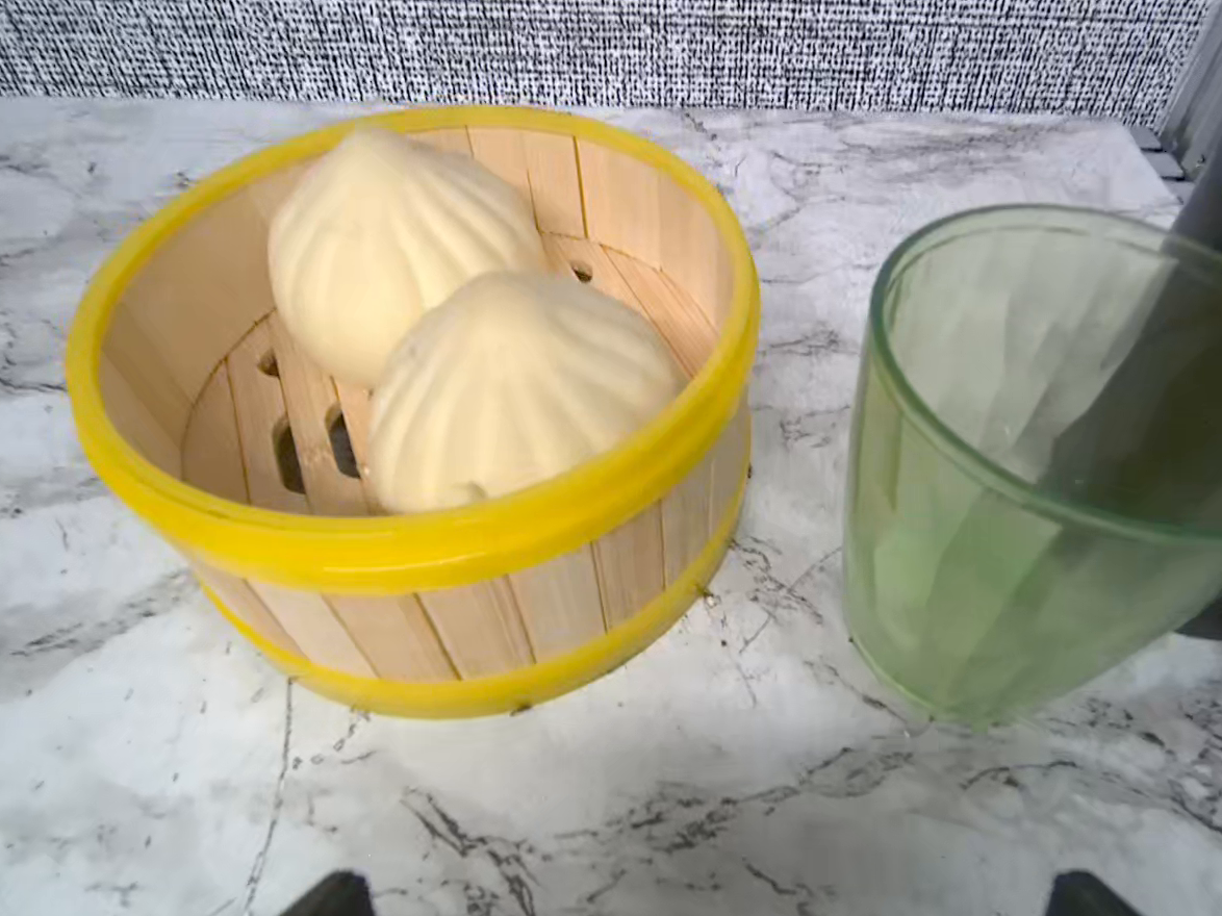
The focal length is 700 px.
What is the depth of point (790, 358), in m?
0.265
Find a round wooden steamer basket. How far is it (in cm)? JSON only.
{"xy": [471, 609], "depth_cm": 14.6}
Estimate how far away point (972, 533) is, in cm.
11.9
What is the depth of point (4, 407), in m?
0.236
